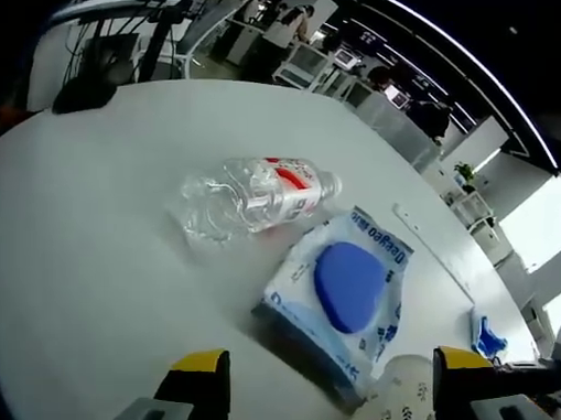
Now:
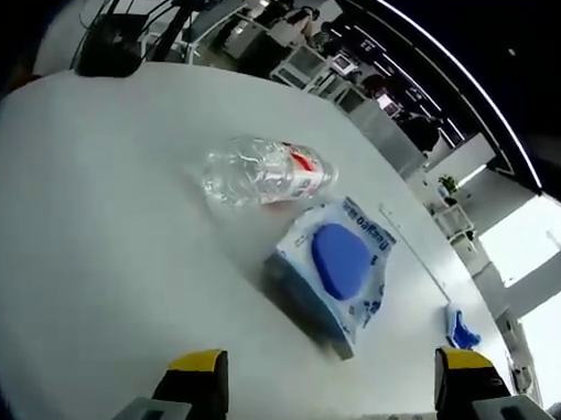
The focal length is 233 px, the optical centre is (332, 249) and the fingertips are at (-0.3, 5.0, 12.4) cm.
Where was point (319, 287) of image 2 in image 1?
[323, 326]
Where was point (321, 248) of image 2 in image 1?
[325, 276]
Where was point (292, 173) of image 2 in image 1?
[282, 195]
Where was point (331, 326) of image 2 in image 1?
[335, 374]
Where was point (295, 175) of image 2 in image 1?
[286, 197]
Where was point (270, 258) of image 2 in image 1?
[258, 307]
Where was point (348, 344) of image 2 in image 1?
[356, 390]
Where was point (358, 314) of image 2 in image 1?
[371, 347]
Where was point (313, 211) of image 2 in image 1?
[314, 231]
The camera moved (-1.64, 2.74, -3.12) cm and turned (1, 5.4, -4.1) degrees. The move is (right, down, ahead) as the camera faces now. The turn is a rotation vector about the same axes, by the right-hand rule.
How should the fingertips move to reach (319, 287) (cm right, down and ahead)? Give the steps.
Same point in image 1: (323, 326)
Lens distortion: small
Without the rotation = (323, 326) rotated by (-1, -5.4, 4.1) degrees = (295, 330)
Disparity in y = 330 - 287 = 43 px
Pixels from centre = 330 - 249 = 81 px
Depth = (focal length * move down - pixels from centre * move ahead) / disparity = (233 * 2.74 - 81 * (-3.12)) / 43 = (638.42 - (-252.72)) / 43 = 891.14 / 43 = 20.7 cm
Right of the camera = (x - centre x) * depth / focal length = (319 - 332) * 20.7 / 233 = -1.2 cm
Down from the camera = (y - centre y) * depth / focal length = (287 - 249) * 20.7 / 233 = 3.4 cm
From the fingertips = (right, down, depth) - fingertips = (-1.2, 3.4, 20.7) - (-0.3, 5.0, 12.4) = (-0.9, -1.6, 8.3) cm
Would closing now pinch that exact spot? no
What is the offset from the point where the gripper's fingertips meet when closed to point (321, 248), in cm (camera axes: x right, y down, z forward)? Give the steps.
Same point in image 1: (325, 276)
Lens distortion: small
Without the rotation = (325, 276) rotated by (-1, -5.4, 4.1) degrees = (301, 279)
Disparity in y = 279 - 248 = 31 px
Pixels from centre = 279 - 249 = 30 px
Depth = (focal length * move down - pixels from centre * move ahead) / disparity = (233 * 2.74 - 30 * (-3.12)) / 31 = (638.42 - (-93.6)) / 31 = 732.02 / 31 = 23.6 cm
Right of the camera = (x - centre x) * depth / focal length = (321 - 332) * 23.6 / 233 = -1.1 cm
Down from the camera = (y - centre y) * depth / focal length = (248 - 249) * 23.6 / 233 = -0.1 cm
From the fingertips = (right, down, depth) - fingertips = (-1.1, -0.1, 23.6) - (-0.3, 5.0, 12.4) = (-0.8, -5.1, 11.2) cm
Would closing now pinch that exact spot? no
